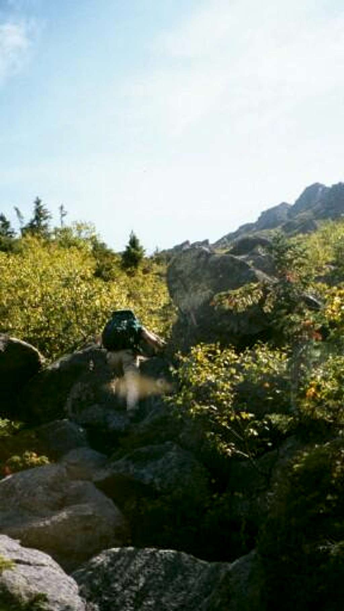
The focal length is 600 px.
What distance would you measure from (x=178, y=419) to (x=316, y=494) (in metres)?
6.29

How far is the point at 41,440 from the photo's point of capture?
15961 mm

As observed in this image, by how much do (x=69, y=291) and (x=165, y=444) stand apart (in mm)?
16933

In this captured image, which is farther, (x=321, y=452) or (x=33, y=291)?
(x=33, y=291)

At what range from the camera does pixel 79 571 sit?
357 inches

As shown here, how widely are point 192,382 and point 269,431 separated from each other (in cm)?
270

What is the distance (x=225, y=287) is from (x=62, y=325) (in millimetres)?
9398

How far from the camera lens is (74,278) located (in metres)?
31.9

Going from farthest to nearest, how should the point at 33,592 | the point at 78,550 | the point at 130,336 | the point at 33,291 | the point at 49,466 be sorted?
1. the point at 33,291
2. the point at 130,336
3. the point at 49,466
4. the point at 78,550
5. the point at 33,592

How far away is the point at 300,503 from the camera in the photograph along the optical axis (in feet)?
25.8

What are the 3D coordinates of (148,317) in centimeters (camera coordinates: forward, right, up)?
(3023, -116, -60)

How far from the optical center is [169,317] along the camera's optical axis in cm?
2995

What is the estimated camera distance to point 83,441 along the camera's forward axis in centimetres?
1577

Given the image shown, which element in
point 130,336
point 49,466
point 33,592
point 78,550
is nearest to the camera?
point 33,592

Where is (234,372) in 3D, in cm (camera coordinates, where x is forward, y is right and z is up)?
(1141, 119, -128)

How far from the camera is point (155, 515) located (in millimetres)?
11188

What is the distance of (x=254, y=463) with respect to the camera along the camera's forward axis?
37.5 ft

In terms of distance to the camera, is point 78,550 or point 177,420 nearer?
point 78,550

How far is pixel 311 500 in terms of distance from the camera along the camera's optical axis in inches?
308

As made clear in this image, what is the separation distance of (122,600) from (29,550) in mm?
1754

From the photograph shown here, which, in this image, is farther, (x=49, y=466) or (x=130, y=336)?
(x=130, y=336)

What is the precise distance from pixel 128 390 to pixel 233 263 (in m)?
6.68

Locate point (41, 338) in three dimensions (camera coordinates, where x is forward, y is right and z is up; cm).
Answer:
(2750, -600, -154)
